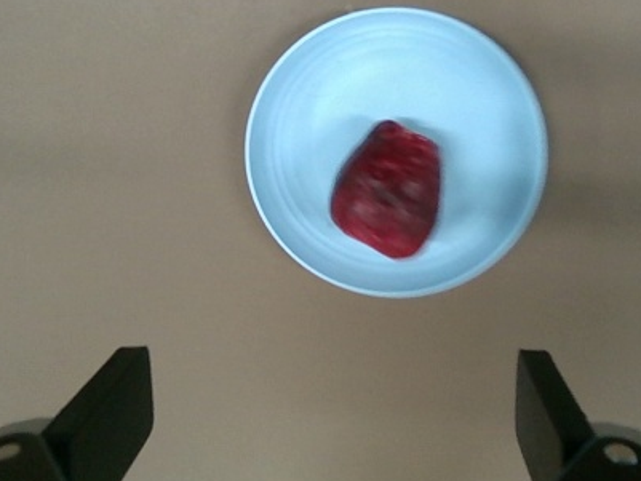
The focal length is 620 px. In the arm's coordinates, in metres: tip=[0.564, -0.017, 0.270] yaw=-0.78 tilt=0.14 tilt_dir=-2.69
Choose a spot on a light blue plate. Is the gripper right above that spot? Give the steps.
Light blue plate: pixel (422, 69)
Where the gripper would land: (369, 188)
Offset right in the image ≈ 0.033 m
Offset up in the image ≈ 0.061 m
Image right, in the arm's axes = (cos(yaw), sin(yaw)) = (cos(-0.78), sin(-0.78)) = (0.711, -0.703)
Image up, in the arm's axes = (-sin(yaw), cos(yaw)) = (0.703, 0.711)
Move = offset right × image right + offset up × image up = 0.033 × (0.711, -0.703) + 0.061 × (0.703, 0.711) = (0.066, 0.020) m
New position = tip + move = (0.564, -0.017) + (0.066, 0.020) = (0.630, 0.003) m
Distance to move = √(0.066² + 0.020²) = 0.069 m
Lined up (within 0.02 m)? 0.069 ≥ 0.02, so no
